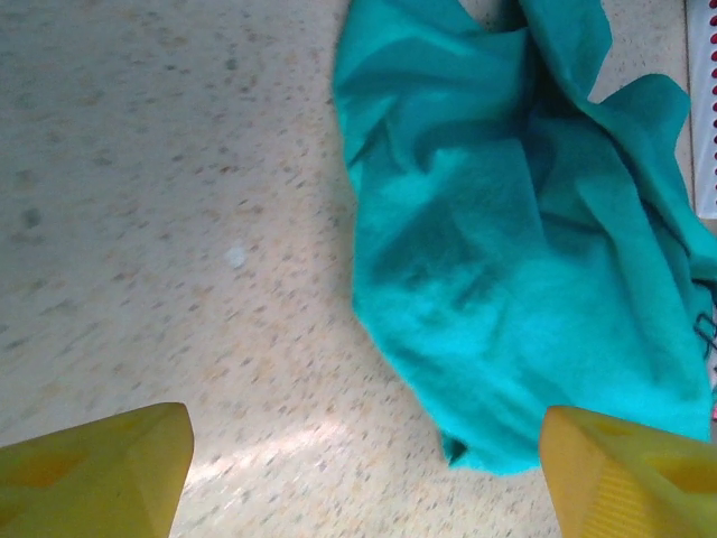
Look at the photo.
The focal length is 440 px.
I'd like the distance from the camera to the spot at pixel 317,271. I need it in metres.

0.185 metres

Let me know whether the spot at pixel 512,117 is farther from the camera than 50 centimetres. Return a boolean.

false

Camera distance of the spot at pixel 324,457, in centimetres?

19.1 centimetres

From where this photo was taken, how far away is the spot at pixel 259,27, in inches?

6.5 inches

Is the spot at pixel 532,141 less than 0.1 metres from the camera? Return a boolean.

false

